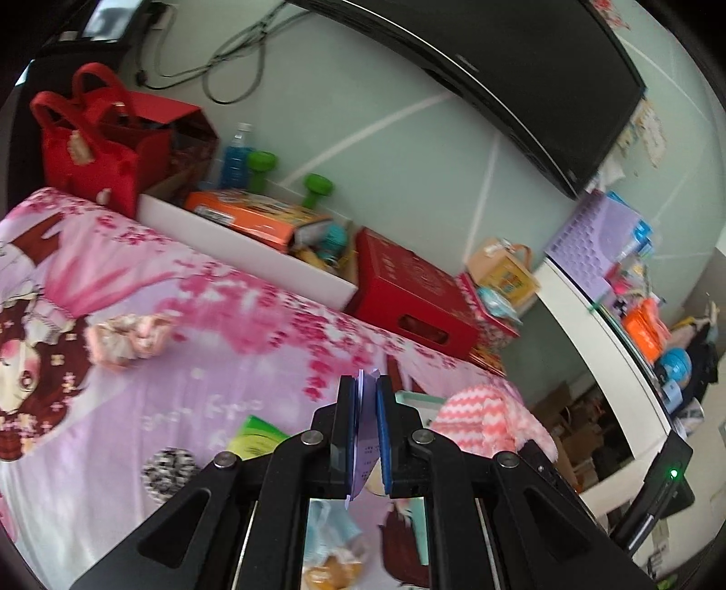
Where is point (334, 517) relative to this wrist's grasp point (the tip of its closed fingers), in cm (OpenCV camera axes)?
(-2.2, 13.7, 5.6)

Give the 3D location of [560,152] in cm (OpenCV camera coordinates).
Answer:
(46.8, -37.6, 44.9)

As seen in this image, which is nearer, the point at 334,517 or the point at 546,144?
the point at 334,517

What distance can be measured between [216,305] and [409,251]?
57.7cm

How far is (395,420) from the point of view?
0.283 ft

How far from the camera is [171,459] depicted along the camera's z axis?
156mm

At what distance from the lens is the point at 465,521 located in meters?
0.04

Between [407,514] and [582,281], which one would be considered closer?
[407,514]

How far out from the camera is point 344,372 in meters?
0.37

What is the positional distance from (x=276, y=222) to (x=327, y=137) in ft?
1.07

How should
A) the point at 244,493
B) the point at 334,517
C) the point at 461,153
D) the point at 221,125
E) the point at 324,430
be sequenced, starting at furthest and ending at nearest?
the point at 461,153
the point at 221,125
the point at 334,517
the point at 324,430
the point at 244,493

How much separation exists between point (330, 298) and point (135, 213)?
1.246 feet

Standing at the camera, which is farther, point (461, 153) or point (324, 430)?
point (461, 153)

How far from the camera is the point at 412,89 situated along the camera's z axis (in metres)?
0.50

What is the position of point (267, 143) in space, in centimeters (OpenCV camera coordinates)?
(-22.9, -41.0, 56.0)

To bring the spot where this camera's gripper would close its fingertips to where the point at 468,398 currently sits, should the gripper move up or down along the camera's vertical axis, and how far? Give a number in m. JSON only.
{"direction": "down", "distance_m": 0.048}

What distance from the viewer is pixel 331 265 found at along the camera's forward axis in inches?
23.11

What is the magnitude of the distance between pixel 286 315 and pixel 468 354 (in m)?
0.49

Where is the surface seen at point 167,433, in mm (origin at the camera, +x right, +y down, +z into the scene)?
(-172, 107, 185)

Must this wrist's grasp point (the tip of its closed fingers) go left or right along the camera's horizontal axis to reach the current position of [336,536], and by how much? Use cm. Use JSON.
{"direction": "left", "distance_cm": 2.0}

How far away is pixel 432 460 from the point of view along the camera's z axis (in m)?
0.07

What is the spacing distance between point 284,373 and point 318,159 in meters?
0.53

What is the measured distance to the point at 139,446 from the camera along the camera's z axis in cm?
15.9

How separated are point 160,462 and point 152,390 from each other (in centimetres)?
8.1

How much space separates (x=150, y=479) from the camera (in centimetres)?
13.4

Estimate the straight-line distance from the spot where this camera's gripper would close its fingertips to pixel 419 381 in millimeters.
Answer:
334

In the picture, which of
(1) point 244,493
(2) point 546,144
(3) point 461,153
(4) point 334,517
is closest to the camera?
(1) point 244,493
